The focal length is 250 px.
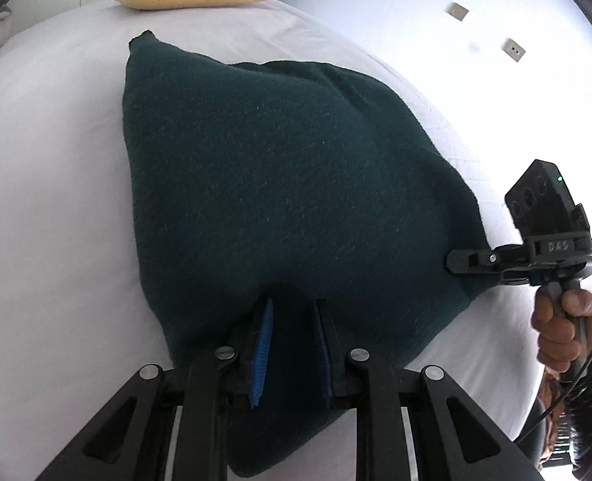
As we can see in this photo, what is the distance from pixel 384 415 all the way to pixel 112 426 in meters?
0.074

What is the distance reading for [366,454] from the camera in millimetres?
40

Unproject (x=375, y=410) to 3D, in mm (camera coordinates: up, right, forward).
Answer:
(-45, 21, 53)

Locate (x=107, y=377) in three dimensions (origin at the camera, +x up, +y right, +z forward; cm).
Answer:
(-7.6, -10.5, 9.4)

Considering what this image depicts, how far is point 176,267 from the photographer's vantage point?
0.354 ft

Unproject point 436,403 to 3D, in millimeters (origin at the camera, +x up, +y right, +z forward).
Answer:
(-47, 41, 52)

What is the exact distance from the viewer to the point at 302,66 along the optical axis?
199 mm

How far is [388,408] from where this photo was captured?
53 millimetres

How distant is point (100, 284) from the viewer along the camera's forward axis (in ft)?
0.378

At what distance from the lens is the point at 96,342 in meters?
0.100

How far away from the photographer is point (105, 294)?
11.4cm

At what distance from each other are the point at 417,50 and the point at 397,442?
0.722m

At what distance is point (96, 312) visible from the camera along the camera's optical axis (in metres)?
0.107

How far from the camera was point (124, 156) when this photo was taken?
0.157 m
